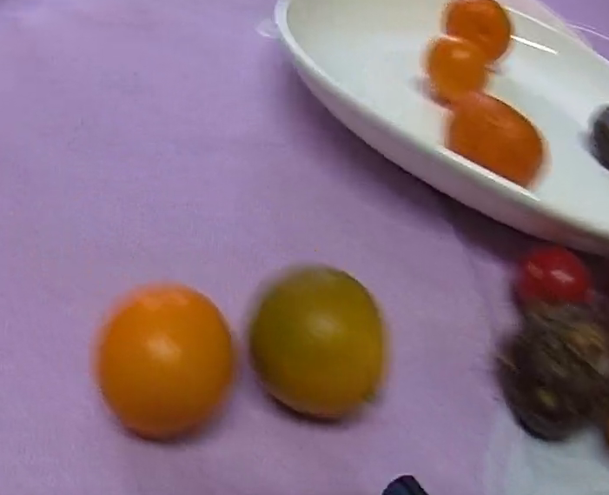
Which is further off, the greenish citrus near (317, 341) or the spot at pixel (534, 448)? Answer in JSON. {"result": "spot at pixel (534, 448)"}
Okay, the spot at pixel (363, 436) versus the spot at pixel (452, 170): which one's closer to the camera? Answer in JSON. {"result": "spot at pixel (363, 436)"}
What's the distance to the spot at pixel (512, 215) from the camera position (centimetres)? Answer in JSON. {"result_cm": 18.8}
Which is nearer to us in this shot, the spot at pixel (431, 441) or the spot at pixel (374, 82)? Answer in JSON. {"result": "spot at pixel (431, 441)"}
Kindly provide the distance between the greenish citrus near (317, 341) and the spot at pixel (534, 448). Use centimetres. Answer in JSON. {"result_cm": 8.4}
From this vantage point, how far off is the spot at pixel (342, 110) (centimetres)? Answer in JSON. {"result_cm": 20.8}
